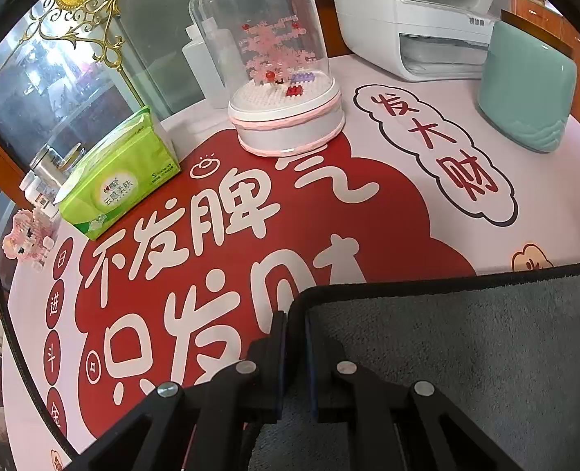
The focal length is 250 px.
(1) whether point x=357, y=146 is farther from the viewer than point x=129, y=297
(yes/no)
Solution: Yes.
(2) Point to the grey towel.
Solution: x=476, y=367
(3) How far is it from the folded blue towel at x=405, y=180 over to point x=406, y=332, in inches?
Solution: There isn't a folded blue towel in this view.
